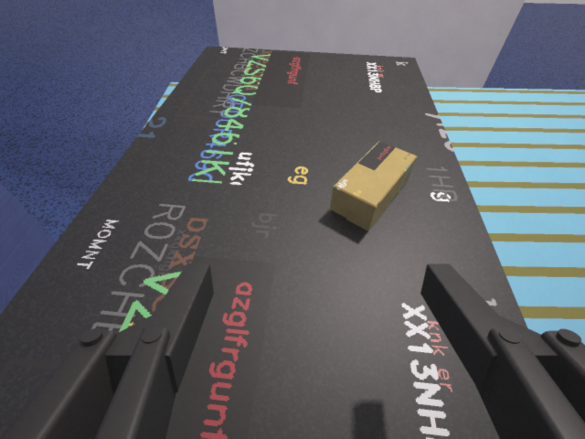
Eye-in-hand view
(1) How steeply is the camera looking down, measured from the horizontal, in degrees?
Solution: 48°
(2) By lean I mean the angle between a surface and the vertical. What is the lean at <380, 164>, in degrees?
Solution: 90°
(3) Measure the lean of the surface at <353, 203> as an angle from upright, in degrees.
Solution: 0°
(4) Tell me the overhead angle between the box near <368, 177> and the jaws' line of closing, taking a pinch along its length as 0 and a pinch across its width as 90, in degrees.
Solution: 53°
